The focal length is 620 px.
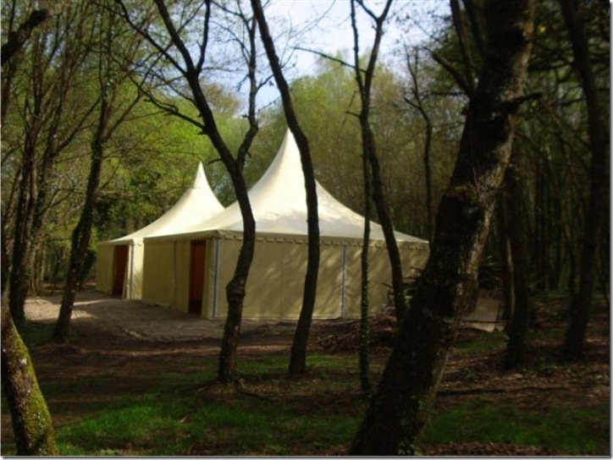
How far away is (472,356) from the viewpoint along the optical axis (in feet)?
25.7

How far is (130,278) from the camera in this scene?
21438 mm

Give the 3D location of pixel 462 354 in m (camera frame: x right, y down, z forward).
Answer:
(2.05, 1.64, 8.06)

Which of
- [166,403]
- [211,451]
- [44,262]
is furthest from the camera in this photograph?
[44,262]

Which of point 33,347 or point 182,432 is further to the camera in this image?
point 33,347

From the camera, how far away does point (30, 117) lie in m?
10.7

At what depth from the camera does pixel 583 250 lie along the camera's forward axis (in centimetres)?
607

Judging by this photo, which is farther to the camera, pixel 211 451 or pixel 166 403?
pixel 166 403

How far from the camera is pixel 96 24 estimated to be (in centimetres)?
1034

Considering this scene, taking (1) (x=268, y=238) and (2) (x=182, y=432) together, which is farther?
(1) (x=268, y=238)

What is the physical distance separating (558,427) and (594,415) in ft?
1.39

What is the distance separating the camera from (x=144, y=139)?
12.5 metres

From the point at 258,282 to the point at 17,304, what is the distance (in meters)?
5.33

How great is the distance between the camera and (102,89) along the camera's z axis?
31.2ft

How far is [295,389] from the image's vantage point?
21.7ft

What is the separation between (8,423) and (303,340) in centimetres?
313

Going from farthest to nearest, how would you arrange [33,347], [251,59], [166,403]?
1. [33,347]
2. [251,59]
3. [166,403]

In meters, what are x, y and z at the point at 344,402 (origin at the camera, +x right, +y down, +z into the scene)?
(0.36, 1.64, 5.87)

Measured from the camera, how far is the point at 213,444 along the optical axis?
15.7 feet

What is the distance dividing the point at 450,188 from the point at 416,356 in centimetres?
92

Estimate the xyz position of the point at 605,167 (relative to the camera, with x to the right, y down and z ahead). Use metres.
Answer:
(2.91, -0.61, 5.99)

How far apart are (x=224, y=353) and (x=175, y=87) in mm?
5962

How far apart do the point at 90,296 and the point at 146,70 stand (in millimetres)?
14719
